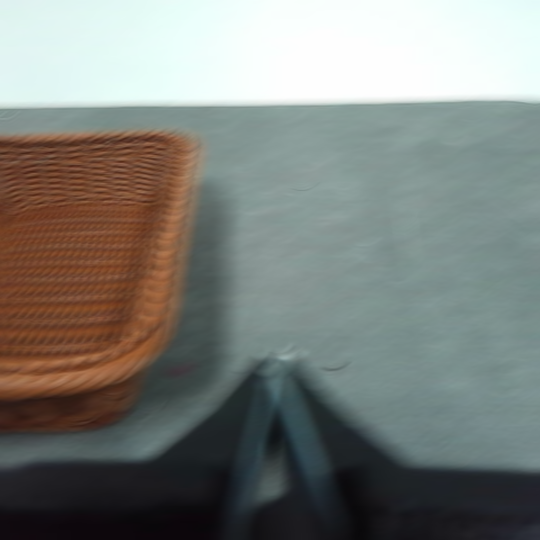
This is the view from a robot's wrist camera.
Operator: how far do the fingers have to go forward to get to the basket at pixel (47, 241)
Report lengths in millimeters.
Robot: around 253 mm
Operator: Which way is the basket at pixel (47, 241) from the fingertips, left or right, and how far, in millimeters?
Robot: 176 mm left
